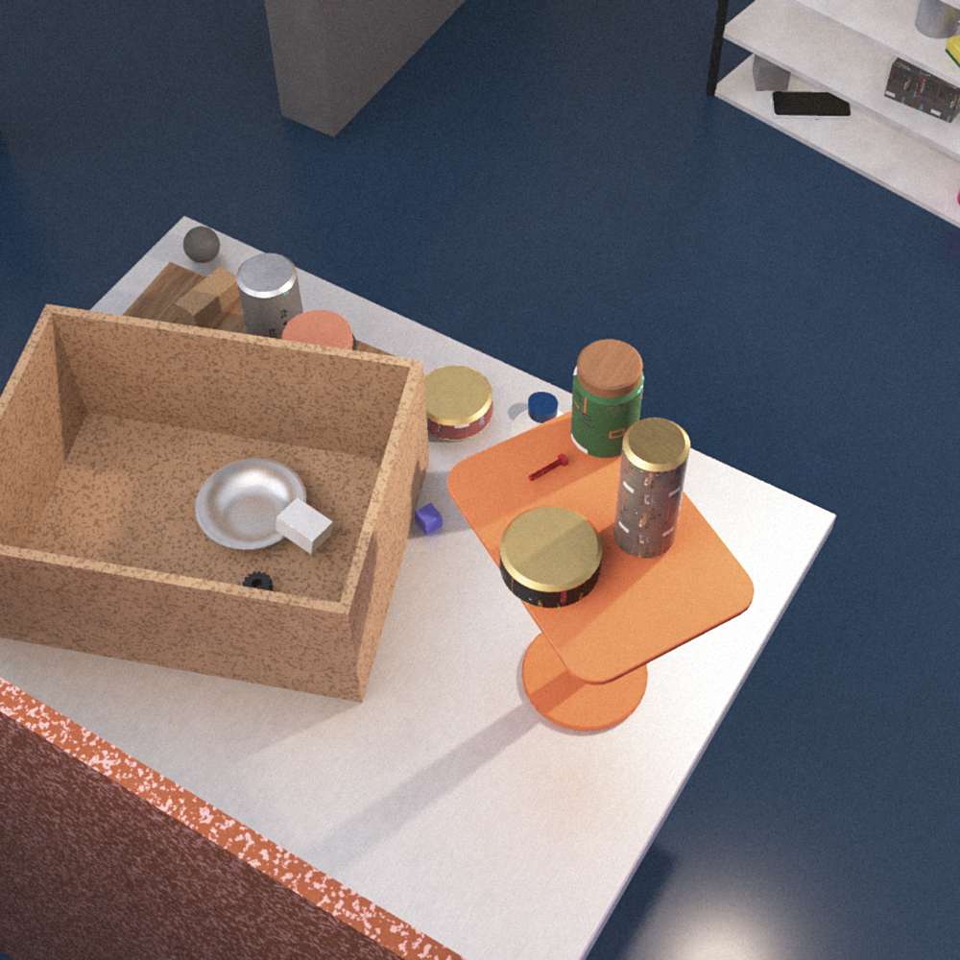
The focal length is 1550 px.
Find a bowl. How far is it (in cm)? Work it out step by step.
Pixel: (247, 502)
Edge pixels: (224, 545), (273, 460)
Apparent size = √((273 − 224)² + (545 − 460)²) = 98 px
True size ≈ 10.8 cm
Distance from the camera = focal length × true size / apparent size = 1550 × 10.8 / 98 = 170.8 cm
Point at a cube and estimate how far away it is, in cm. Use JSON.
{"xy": [428, 518], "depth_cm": 162.1}
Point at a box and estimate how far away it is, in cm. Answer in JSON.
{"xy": [207, 298], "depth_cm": 179.6}
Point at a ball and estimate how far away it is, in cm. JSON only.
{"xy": [201, 244], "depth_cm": 183.2}
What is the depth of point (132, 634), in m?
1.50
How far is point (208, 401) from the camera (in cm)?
166.7
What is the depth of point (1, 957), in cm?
205.5
